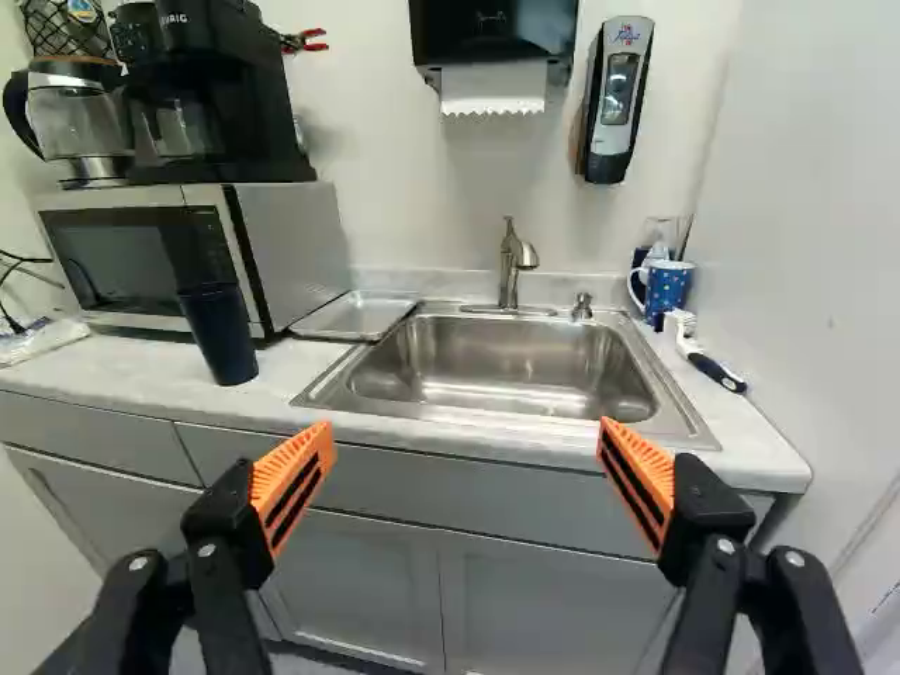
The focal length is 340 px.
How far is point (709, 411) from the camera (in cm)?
50.6
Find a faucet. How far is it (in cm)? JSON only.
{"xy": [521, 260], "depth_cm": 66.7}
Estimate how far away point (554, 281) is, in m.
0.95
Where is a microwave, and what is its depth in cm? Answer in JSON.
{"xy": [132, 246], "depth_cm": 65.6}
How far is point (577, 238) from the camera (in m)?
0.92
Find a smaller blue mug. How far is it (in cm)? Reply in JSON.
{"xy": [667, 281], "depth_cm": 75.0}
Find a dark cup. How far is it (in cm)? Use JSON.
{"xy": [214, 308], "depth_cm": 52.7}
